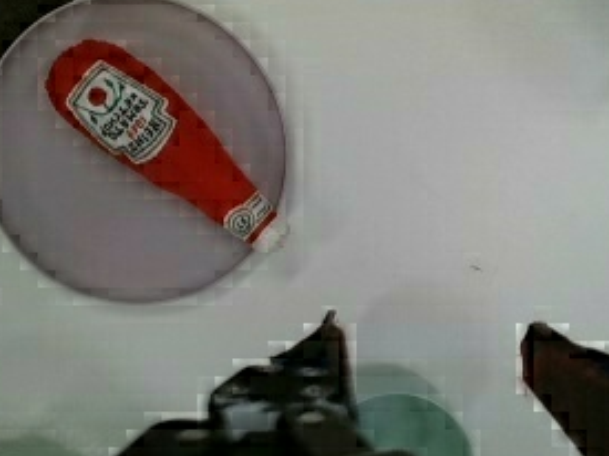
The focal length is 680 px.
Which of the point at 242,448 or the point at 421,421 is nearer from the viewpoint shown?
the point at 242,448

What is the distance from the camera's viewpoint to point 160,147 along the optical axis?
1.561 ft

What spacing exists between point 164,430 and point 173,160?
0.389 m

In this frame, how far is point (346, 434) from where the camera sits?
0.103 m

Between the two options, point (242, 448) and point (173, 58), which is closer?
point (242, 448)

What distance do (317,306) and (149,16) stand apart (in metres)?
0.251

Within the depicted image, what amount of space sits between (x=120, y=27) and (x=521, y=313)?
376mm

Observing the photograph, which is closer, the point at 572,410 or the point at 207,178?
the point at 572,410

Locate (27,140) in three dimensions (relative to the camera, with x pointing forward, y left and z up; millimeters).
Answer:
(486, 196, 62)

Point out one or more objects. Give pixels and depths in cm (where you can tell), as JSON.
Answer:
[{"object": "red ketchup bottle", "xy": [162, 140], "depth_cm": 47.6}, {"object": "round grey plate", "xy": [36, 206]}]

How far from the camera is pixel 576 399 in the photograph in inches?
5.88

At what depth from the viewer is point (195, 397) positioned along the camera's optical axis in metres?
0.536

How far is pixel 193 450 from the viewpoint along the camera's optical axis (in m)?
0.098

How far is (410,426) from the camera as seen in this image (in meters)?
0.543

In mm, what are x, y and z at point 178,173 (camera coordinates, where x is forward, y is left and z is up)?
(478, 88, 38)

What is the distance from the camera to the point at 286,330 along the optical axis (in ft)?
1.772

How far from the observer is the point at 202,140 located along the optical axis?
483 mm

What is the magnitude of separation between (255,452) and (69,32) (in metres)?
0.446
